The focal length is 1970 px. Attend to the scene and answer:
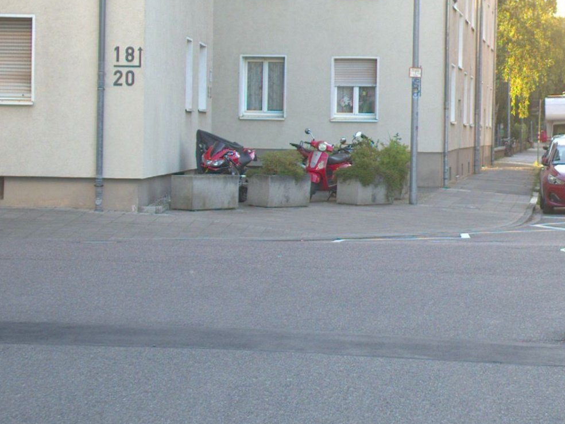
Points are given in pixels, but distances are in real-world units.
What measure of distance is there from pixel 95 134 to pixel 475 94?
23.0 m

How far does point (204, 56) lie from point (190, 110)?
3.44 m

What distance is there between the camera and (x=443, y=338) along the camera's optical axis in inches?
597

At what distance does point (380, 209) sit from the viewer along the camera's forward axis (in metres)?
35.9

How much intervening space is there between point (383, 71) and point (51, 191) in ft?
57.7

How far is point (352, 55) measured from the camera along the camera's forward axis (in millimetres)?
48695

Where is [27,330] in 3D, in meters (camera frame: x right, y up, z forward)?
(-1.90, -0.87, 14.76)

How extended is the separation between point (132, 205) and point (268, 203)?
3.59m

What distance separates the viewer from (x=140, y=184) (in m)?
32.7

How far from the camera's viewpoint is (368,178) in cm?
3714

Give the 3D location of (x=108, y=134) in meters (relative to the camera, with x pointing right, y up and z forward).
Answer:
(-2.87, 1.26, 32.58)

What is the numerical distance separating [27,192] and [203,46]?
699 centimetres

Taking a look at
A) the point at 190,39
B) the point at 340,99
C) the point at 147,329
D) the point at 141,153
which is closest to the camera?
the point at 147,329

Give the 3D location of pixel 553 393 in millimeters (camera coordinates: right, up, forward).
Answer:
(1723, -1149, 12488)

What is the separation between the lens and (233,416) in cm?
1102

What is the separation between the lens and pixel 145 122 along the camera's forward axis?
32492 mm

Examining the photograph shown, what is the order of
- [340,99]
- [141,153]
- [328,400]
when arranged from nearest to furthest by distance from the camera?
[328,400], [141,153], [340,99]

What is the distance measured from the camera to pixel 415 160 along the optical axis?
40508 mm

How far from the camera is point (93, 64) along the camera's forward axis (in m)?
32.5

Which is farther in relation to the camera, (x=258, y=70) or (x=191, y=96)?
(x=258, y=70)

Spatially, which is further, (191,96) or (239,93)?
(239,93)

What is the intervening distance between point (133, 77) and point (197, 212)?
8.68 ft

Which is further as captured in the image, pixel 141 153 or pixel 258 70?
pixel 258 70
